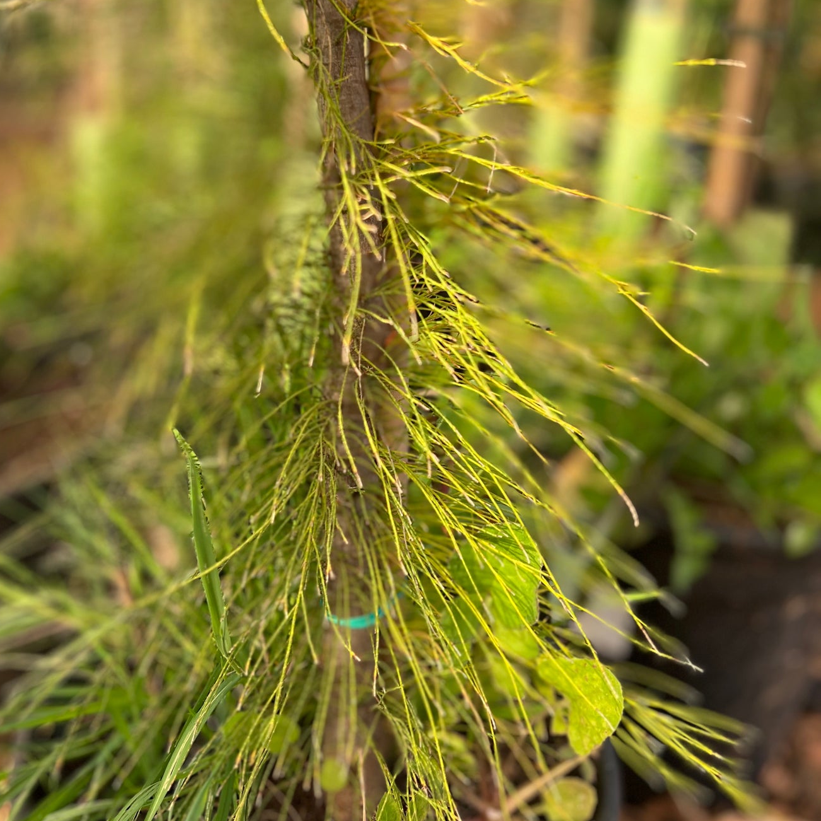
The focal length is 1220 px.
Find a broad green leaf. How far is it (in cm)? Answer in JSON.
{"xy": [204, 548], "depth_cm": 57.4}
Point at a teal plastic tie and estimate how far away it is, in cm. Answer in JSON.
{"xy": [362, 619], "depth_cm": 68.2}
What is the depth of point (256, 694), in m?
0.671
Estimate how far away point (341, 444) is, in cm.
66.3
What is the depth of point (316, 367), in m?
0.701
